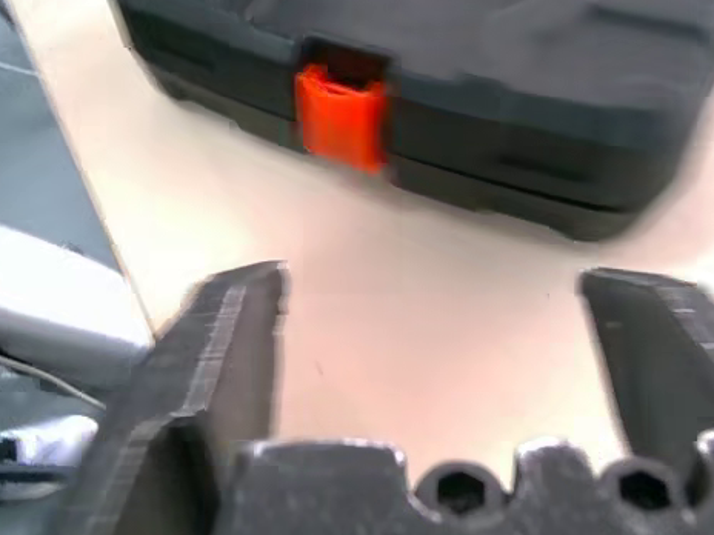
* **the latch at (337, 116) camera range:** 8.0 inches.
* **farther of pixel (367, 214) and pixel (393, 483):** Pixel (367, 214).
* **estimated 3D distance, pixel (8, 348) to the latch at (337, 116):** 14.3 inches.
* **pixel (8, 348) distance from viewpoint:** 17.8 inches.
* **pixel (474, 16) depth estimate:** 7.8 inches.
